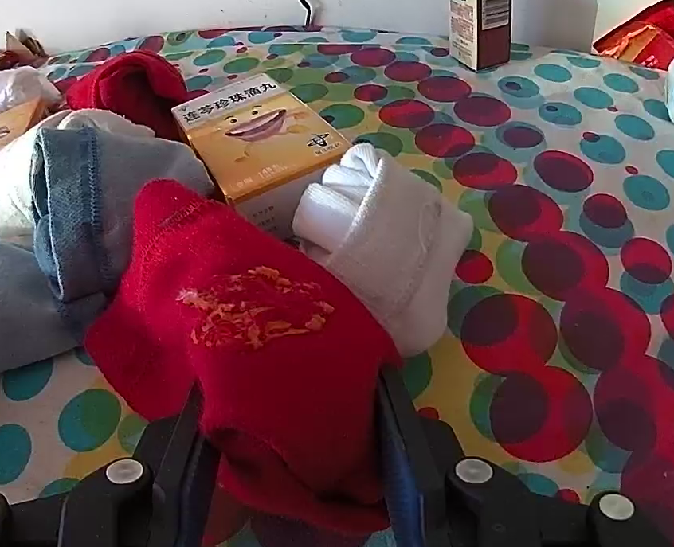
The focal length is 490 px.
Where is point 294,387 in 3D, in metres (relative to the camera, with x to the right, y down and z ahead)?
(-0.008, 0.022, 0.094)

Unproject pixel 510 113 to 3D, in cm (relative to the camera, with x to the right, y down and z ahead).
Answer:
(9.0, -8.1, 23.3)

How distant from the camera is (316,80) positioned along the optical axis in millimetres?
274

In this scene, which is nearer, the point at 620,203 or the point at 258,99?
the point at 620,203

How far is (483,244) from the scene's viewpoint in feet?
0.585

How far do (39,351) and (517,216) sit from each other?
0.189 metres

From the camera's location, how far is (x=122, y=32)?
369mm

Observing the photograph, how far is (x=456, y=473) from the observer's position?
0.262 ft

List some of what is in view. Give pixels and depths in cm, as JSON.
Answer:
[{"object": "small box", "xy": [480, 13], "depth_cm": 23.6}, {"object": "white sock", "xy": [381, 248], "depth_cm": 13.0}, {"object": "red sock", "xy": [245, 319], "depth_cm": 10.0}]

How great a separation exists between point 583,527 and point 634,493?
63 millimetres

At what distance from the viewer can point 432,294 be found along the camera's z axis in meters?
0.135

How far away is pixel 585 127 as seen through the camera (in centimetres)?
22.0

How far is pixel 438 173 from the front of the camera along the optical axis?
0.680 ft

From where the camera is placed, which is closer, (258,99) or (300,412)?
(300,412)

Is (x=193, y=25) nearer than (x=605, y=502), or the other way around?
(x=605, y=502)

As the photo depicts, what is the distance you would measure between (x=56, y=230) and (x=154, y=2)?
0.288 meters

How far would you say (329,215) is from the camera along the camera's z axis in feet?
0.444

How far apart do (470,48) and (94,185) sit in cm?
21.6
